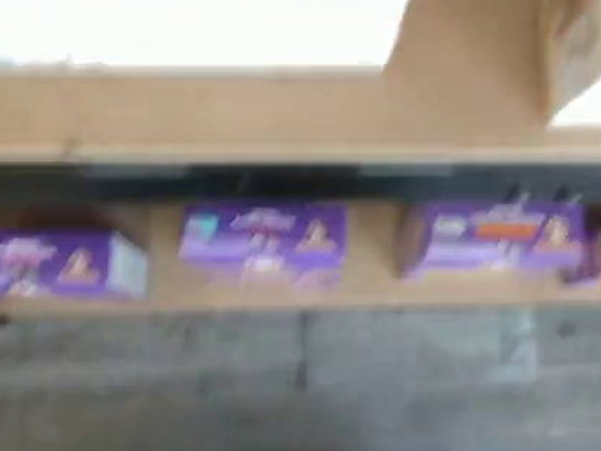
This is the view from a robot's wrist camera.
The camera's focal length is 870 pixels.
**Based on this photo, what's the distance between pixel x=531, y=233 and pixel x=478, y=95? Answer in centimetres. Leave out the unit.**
47.1

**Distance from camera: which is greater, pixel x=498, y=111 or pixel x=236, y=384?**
pixel x=236, y=384

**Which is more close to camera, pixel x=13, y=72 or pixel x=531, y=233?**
pixel x=13, y=72

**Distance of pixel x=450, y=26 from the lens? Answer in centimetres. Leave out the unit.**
30.1

